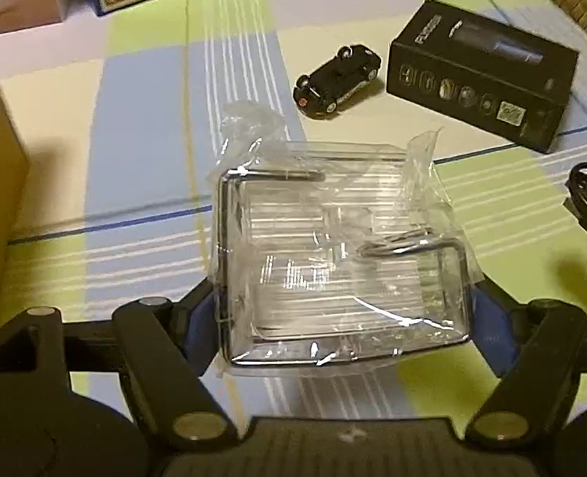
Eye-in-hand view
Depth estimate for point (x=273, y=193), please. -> About 0.157 metres.
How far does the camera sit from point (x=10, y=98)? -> About 0.360 metres.
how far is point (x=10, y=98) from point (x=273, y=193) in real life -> About 0.317 metres.
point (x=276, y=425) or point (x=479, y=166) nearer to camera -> Point (x=276, y=425).
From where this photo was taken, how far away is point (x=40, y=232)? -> About 0.288 metres.
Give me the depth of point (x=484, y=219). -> About 0.291 metres.
